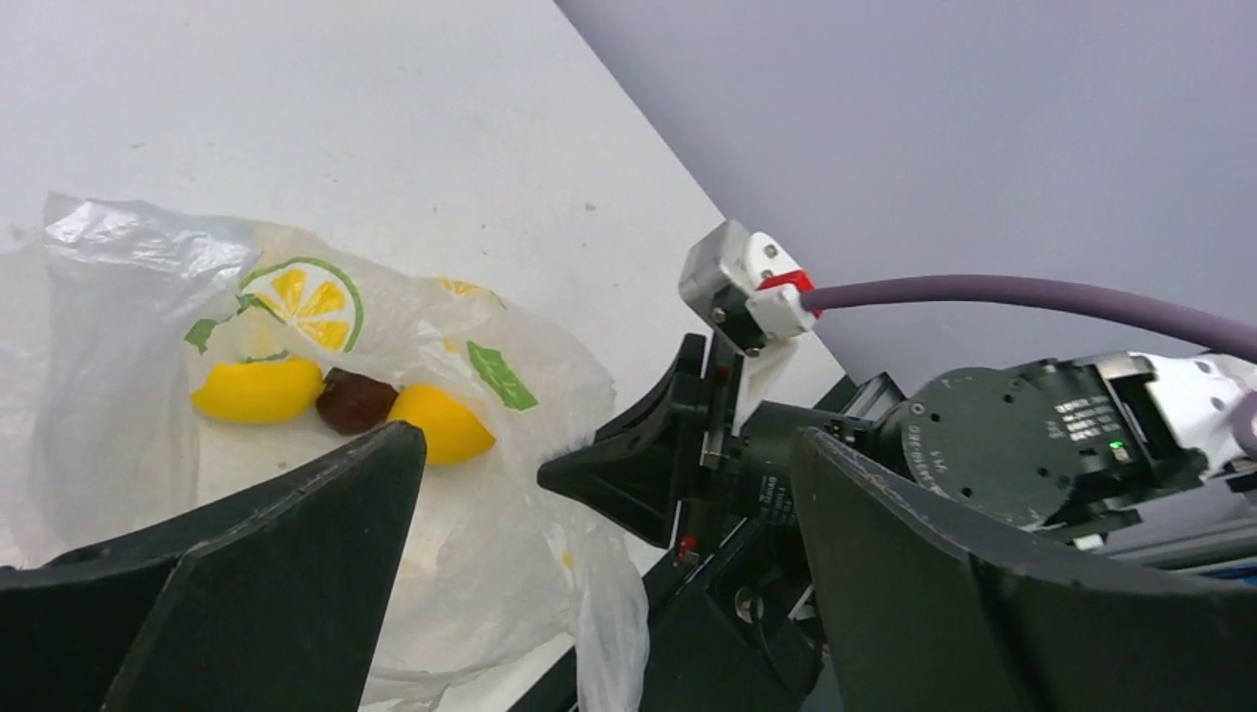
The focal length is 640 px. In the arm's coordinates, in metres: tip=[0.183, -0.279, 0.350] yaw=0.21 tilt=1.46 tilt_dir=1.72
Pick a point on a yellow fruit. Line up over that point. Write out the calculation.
Yellow fruit: pixel (255, 393)
Going straight down, the gripper lands at: (347, 635)
Gap right in the picture ≈ -0.092 m
Gap up in the picture ≈ 0.124 m
Picture right, in the arm's axes = (cos(yaw), sin(yaw)) = (cos(0.21), sin(0.21)) = (0.978, 0.208)
Picture up, in the arm's axes = (-sin(yaw), cos(yaw)) = (-0.208, 0.978)
Move = gap right * picture right + gap up * picture up = -0.092 * (0.978, 0.208) + 0.124 * (-0.208, 0.978) = (-0.116, 0.102) m
Goal = tip + move = (0.183, -0.279) + (-0.116, 0.102) = (0.067, -0.177) m
Distance to move = sqrt((-0.116)^2 + 0.102^2) = 0.154 m
Lined up before moving (within 0.02 m)? 0.154 >= 0.02, so no
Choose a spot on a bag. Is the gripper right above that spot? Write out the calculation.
Bag: pixel (516, 571)
Going straight down, the gripper lands at: (347, 635)
Gap right in the picture ≈ 0.108 m
Gap up in the picture ≈ 0.055 m
Picture right, in the arm's axes = (cos(yaw), sin(yaw)) = (cos(0.21), sin(0.21)) = (0.978, 0.208)
Picture up, in the arm's axes = (-sin(yaw), cos(yaw)) = (-0.208, 0.978)
Move = gap right * picture right + gap up * picture up = 0.108 * (0.978, 0.208) + 0.055 * (-0.208, 0.978) = (0.094, 0.076) m
Goal = tip + move = (0.183, -0.279) + (0.094, 0.076) = (0.277, -0.203) m
Distance to move = sqrt(0.094^2 + 0.076^2) = 0.121 m
Lined up (within 0.02 m)? 0.121 >= 0.02, so no
